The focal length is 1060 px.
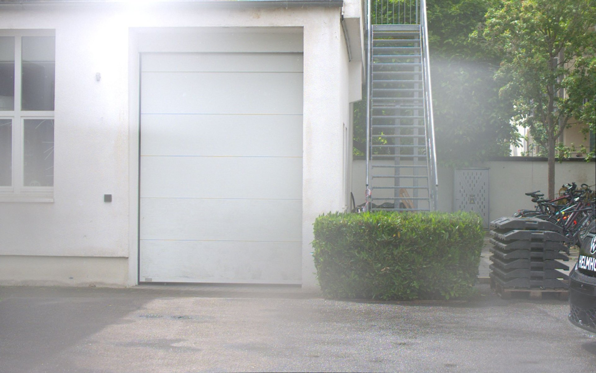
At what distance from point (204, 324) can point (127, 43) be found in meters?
5.68

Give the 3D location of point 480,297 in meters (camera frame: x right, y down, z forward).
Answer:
(2.22, 1.37, 12.80)

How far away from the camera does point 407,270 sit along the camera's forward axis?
12606mm

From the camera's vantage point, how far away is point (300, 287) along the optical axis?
607 inches

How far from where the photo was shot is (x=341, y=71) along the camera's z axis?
576 inches

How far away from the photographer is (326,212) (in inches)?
577

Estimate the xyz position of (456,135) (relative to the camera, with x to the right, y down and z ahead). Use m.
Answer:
(3.80, -1.11, 25.16)

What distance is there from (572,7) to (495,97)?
5.08 metres

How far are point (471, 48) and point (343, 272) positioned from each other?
14.1 meters

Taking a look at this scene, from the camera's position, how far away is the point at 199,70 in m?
15.5

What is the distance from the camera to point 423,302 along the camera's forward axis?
41.7 feet

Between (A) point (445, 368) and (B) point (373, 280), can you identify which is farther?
(B) point (373, 280)

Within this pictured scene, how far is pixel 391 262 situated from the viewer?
12612mm

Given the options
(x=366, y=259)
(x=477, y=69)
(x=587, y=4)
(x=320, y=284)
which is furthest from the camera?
(x=477, y=69)

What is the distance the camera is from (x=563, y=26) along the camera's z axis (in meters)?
21.0

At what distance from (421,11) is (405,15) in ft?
2.15

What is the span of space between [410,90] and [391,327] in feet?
49.8

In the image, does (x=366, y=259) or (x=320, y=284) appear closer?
(x=366, y=259)

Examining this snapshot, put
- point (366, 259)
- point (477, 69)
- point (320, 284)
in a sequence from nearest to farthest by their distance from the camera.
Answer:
1. point (366, 259)
2. point (320, 284)
3. point (477, 69)

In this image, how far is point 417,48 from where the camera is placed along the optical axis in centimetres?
2564

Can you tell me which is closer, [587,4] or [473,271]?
[473,271]

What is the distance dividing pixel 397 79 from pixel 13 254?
12.6 metres

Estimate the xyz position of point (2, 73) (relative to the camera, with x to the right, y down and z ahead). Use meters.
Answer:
(-4.84, -1.79, 17.50)
